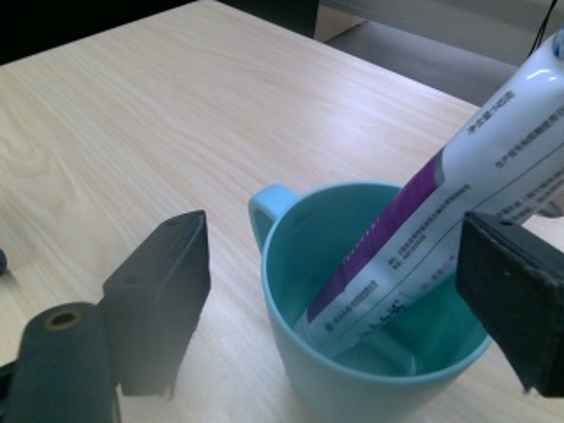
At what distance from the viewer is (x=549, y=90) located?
0.103m

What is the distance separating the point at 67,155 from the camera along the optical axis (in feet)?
1.178

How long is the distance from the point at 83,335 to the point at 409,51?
6.952 ft

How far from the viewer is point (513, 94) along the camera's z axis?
0.110m

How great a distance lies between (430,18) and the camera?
1399 mm

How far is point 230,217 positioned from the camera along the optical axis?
29.5 cm

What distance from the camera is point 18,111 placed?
1.359 feet

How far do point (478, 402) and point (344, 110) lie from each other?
0.283m

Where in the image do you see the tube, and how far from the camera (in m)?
(489,166), 0.117 m

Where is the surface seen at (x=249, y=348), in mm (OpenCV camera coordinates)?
(-19, 80, 224)

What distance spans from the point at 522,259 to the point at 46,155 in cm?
39.5

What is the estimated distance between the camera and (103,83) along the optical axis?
44.7 centimetres

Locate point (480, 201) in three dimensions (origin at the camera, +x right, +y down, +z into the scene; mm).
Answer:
(64, -3, 120)

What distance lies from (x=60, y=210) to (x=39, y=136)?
0.384 feet

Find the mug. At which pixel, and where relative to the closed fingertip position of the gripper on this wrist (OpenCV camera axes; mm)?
[314, 265], offset (3, 21, 83)

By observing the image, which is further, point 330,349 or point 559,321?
point 330,349

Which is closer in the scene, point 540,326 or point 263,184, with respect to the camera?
point 540,326

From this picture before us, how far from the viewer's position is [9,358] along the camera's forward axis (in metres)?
0.228

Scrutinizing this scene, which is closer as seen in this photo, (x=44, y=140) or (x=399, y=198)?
(x=399, y=198)
